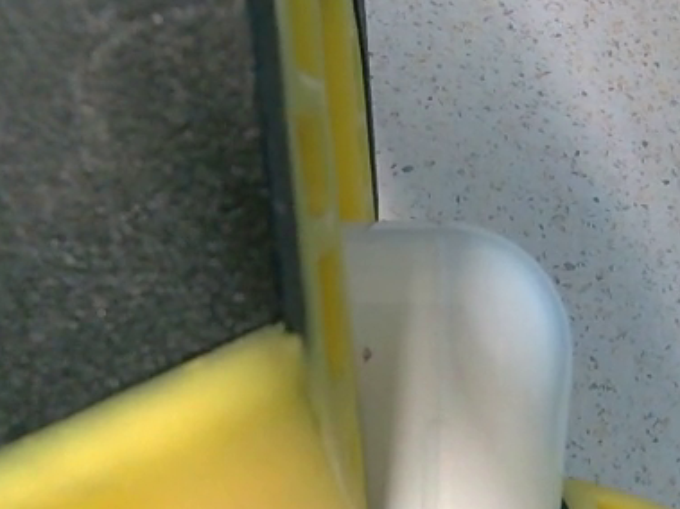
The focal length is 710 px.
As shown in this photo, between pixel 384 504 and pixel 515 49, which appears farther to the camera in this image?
pixel 515 49

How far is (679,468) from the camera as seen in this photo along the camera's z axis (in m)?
0.287

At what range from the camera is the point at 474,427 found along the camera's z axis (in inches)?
2.61

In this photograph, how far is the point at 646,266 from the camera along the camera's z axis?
1.054ft

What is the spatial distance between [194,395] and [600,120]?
0.346 m

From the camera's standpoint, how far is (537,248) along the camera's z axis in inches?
12.45

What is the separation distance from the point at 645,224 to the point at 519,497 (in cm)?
29.3

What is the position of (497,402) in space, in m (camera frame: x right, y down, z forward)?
(0.015, 0.014, 0.066)

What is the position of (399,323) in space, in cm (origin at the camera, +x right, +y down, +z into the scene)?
(0.6, 0.6, 6.6)

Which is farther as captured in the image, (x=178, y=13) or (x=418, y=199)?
(x=418, y=199)

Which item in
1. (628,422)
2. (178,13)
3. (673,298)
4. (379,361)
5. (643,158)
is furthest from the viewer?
(643,158)

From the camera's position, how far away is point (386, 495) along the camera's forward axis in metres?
0.066

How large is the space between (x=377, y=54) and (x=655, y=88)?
0.484ft

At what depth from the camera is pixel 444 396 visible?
0.216 ft

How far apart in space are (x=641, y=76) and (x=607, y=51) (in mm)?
22

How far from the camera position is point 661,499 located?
28.2 cm

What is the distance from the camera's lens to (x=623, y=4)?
37.9cm

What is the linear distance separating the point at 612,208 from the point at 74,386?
1.065 ft

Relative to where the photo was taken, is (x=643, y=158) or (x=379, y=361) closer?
(x=379, y=361)

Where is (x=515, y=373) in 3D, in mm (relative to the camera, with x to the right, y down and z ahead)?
(17, 11, 66)

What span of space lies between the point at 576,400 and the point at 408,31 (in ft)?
0.638

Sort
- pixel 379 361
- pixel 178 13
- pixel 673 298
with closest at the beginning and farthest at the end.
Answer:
pixel 178 13 → pixel 379 361 → pixel 673 298

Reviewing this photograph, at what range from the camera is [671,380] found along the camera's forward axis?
0.990ft
